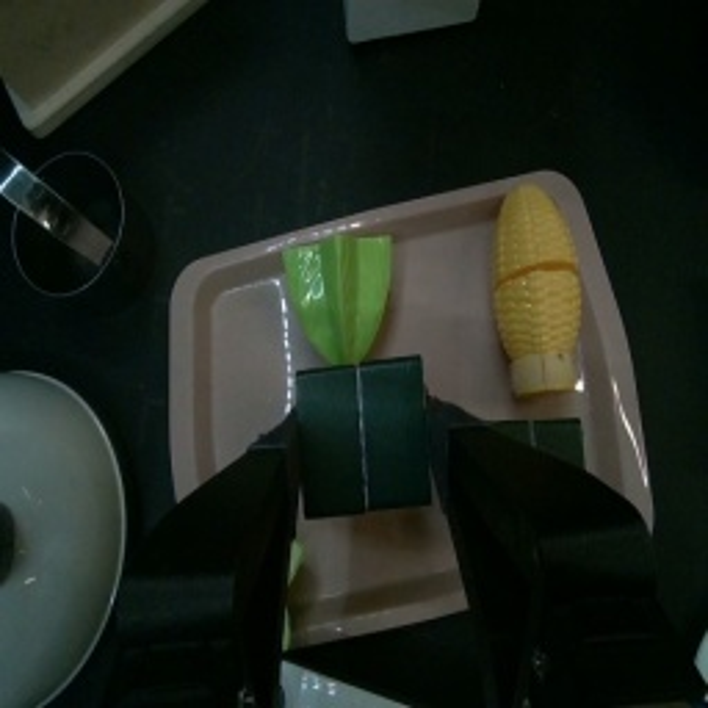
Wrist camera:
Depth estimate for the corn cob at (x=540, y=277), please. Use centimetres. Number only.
21.0

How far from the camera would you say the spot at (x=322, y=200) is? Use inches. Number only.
10.1

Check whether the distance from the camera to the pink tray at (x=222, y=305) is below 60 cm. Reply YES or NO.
YES.

